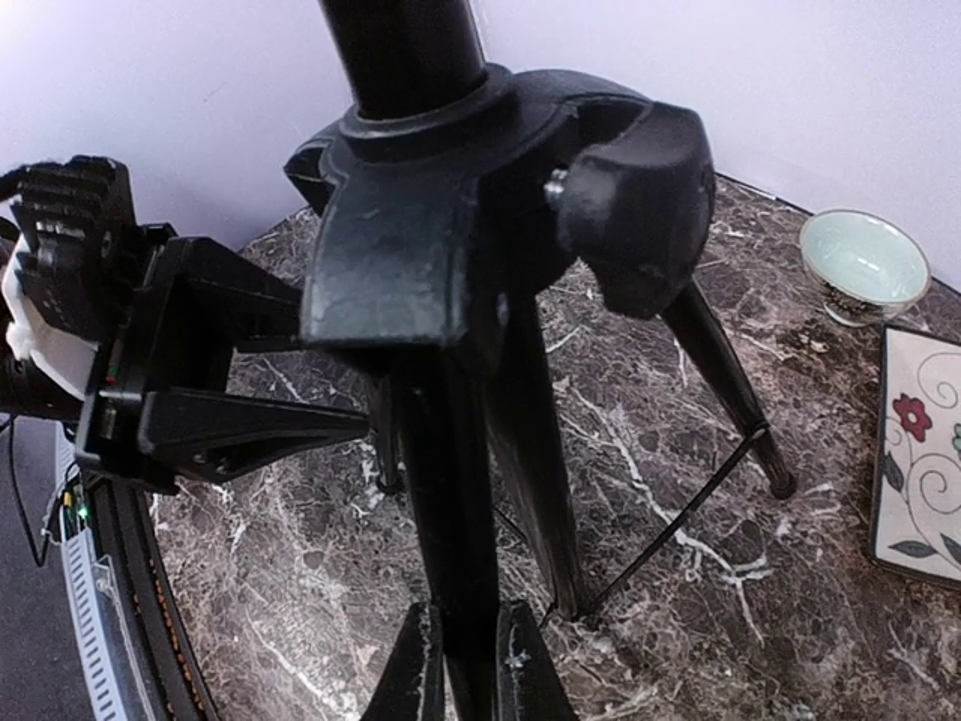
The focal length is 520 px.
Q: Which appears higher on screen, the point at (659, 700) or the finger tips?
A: the finger tips
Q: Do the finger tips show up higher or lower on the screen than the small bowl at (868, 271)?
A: lower
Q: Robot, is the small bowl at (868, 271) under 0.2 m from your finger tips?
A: nope
